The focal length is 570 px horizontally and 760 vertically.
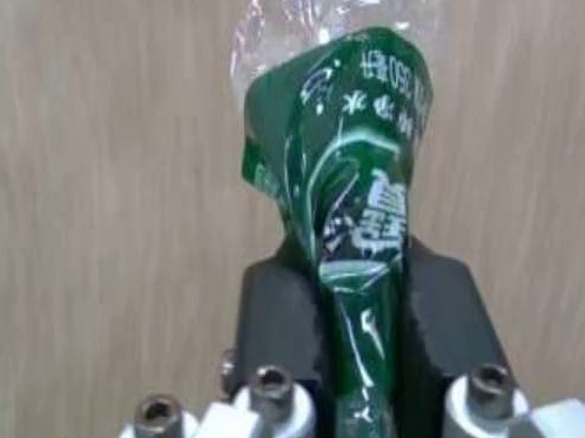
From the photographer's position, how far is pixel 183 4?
1.307 feet

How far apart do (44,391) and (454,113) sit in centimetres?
20.7

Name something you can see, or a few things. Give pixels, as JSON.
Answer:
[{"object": "clear green-labelled bottle", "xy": [341, 188]}]

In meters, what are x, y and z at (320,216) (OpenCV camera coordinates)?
(0.005, 0.000, 0.115)

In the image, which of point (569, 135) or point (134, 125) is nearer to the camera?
point (569, 135)

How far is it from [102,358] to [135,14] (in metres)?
0.225

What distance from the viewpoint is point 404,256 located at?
0.116 m

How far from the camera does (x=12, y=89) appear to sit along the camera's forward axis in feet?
1.357

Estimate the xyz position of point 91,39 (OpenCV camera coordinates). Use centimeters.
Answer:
(-14.5, -9.6, 41.6)

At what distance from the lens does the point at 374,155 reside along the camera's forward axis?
114 mm

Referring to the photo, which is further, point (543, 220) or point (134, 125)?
point (134, 125)

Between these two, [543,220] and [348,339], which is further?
[543,220]

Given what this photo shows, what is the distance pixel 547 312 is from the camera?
19.8cm

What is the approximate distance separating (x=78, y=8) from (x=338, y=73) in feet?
1.270

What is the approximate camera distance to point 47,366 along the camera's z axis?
261 mm

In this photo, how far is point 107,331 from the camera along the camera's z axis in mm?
260

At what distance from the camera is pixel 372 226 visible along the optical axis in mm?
113

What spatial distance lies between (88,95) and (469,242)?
0.261m
